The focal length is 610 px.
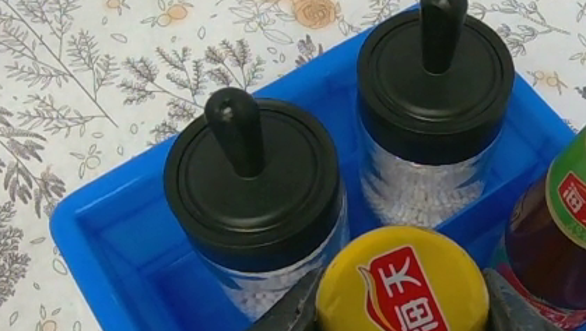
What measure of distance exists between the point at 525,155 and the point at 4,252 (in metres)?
0.27

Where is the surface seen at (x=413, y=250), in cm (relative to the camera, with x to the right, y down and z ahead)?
(2.3, 1.6, 11.3)

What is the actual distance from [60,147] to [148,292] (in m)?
0.12

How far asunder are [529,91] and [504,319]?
17.9cm

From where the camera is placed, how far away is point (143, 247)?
0.30 metres

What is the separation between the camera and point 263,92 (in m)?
0.27

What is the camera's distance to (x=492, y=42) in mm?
234

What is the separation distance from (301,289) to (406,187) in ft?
0.47

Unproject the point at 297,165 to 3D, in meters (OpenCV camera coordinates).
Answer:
(0.002, 0.000, 0.219)

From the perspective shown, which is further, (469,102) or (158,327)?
(158,327)

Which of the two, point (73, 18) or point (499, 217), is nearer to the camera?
point (499, 217)

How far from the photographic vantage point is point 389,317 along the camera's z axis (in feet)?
0.35

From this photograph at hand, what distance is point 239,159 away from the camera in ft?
0.68

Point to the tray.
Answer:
(109,250)

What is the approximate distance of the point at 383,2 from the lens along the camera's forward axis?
1.314ft

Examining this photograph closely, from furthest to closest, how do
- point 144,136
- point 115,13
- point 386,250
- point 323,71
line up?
point 115,13 → point 144,136 → point 323,71 → point 386,250

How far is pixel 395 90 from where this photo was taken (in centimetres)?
23.0

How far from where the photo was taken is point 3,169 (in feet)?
1.23
